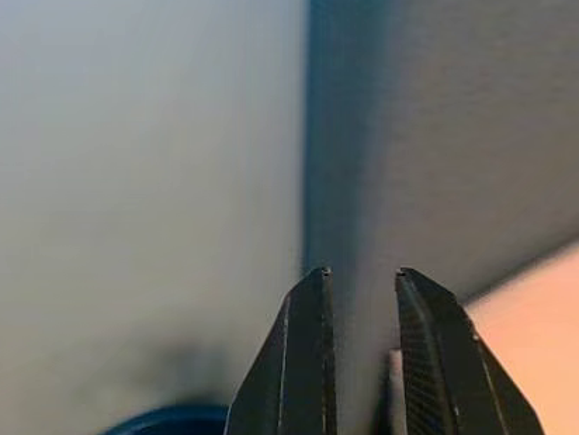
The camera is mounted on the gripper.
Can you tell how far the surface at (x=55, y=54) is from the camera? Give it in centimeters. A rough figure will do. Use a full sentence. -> The camera is separated from the surface at (x=55, y=54) by 30 cm.
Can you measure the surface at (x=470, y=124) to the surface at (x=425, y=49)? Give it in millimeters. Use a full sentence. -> In the real scene, the surface at (x=470, y=124) and the surface at (x=425, y=49) are separated by 76 mm, point to point.
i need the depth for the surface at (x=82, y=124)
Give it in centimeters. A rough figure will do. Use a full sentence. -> From the viewpoint of this photo, the surface at (x=82, y=124) is 34 cm away.
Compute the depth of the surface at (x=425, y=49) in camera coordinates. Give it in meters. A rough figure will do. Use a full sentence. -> Looking through the camera, the surface at (x=425, y=49) is about 0.29 m away.
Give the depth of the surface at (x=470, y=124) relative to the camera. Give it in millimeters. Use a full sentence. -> Seen from the camera, the surface at (x=470, y=124) lies at a depth of 347 mm.
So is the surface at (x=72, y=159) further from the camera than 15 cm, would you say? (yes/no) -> Yes.
